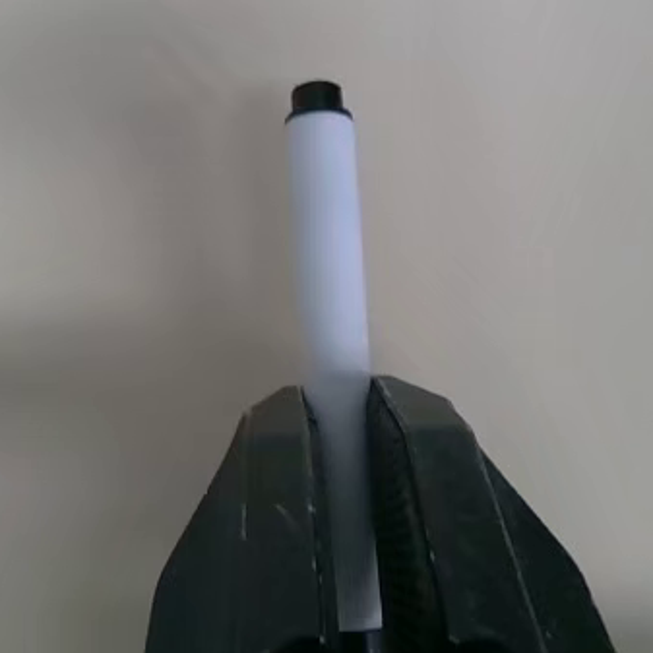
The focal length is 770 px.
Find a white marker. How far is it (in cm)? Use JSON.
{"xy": [328, 243], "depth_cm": 9.2}
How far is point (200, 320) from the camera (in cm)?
11.2
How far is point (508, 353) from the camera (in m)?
0.109
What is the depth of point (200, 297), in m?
0.113
